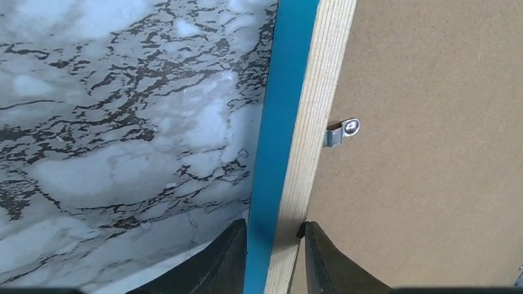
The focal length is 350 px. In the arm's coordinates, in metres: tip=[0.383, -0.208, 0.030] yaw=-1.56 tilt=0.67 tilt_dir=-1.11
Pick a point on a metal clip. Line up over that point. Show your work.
Metal clip: at (347, 129)
Going straight down, the gripper lands at: (275, 228)
Gap right in the image ≈ 0.036 m
Gap up in the image ≈ 0.036 m
Image right, in the arm's axes = (cos(yaw), sin(yaw)) = (cos(-1.56), sin(-1.56)) = (0.011, -1.000)
Image up, in the arm's axes = (-sin(yaw), cos(yaw)) = (1.000, 0.011)
Move = gap right × image right + gap up × image up = 0.036 × (0.011, -1.000) + 0.036 × (1.000, 0.011) = (0.036, -0.036) m
Target = tip + move = (0.383, -0.208) + (0.036, -0.036) = (0.419, -0.244) m
Length of the move = √(0.036² + (-0.036)²) = 0.051 m
Lined up before moving (within 0.02 m)? 0.051 ≥ 0.02, so no
